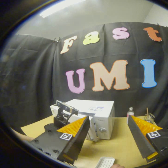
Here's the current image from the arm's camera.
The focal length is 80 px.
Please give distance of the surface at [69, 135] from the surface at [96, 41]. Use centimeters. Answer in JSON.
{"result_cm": 91.2}

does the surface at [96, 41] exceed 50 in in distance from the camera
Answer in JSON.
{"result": false}

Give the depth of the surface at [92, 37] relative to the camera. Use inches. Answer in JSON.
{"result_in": 29.6}

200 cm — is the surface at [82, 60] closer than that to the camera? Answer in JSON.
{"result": true}

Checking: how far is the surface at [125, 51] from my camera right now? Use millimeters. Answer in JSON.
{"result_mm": 573}

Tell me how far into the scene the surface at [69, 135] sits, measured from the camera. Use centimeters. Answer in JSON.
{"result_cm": 7.4}

